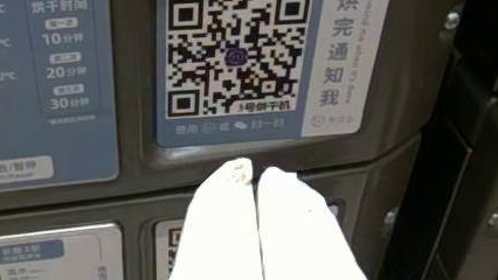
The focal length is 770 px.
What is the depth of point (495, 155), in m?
0.453
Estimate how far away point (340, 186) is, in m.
0.413
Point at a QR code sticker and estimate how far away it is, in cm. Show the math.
Location: (237, 34)
Endpoints: (167, 58), (304, 51)
Size in pixels = √((304 - 167)² + (58 - 51)²) = 137 px
Physical size ≈ 6.2 cm
Distance from the camera = focal length · physical size / size in pixels = 770 · 6.2 / 137 = 34.8 cm
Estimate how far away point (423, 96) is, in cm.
39.9
